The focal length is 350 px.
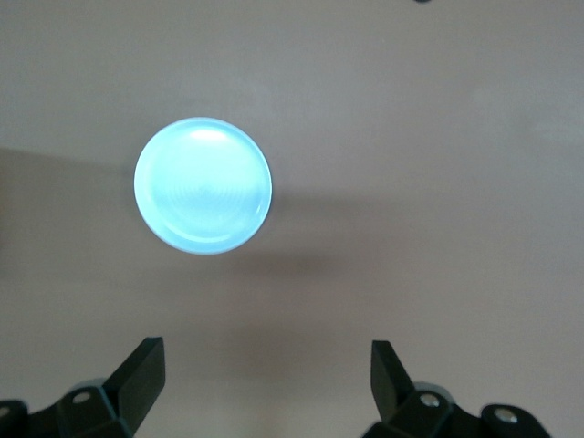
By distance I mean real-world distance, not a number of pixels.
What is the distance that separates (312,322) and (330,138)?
0.282 meters

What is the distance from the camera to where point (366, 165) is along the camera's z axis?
50.9 centimetres

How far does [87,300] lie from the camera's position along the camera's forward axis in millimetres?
520

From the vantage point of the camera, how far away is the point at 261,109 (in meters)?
0.483

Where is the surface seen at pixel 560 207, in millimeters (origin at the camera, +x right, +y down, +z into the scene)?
(414, -20, 544)

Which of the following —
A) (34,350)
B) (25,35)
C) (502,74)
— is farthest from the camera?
(34,350)

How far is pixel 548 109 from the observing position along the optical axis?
51.1 centimetres

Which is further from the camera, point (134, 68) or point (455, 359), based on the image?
point (455, 359)

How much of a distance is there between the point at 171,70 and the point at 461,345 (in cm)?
60.9

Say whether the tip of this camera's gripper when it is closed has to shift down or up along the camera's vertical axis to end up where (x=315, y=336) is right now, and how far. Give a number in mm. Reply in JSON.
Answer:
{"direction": "down", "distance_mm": 123}

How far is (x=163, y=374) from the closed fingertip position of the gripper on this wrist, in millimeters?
48

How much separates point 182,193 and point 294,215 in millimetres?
162

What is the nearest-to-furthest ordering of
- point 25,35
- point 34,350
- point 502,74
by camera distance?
point 25,35, point 502,74, point 34,350

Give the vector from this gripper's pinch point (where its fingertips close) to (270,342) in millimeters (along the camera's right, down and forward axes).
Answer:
(-27, 132, 390)

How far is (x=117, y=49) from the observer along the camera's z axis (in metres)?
0.454

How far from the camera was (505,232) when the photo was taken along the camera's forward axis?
0.546m

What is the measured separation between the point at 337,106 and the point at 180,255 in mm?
310

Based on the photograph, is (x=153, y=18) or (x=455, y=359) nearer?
(x=153, y=18)

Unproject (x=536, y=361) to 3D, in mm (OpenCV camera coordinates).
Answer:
(414, 242, 599)

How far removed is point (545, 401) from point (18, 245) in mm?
888

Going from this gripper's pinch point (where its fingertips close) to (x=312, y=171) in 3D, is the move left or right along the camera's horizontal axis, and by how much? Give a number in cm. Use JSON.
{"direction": "right", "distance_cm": 3.7}

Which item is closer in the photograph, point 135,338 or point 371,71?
point 371,71

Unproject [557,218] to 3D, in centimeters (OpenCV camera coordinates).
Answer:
(41.1, -0.3, 54.8)

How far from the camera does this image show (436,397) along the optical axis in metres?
0.104

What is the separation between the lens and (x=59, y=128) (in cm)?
46.9

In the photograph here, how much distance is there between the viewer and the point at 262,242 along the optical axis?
521 mm

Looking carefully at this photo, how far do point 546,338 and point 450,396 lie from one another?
7.44 inches
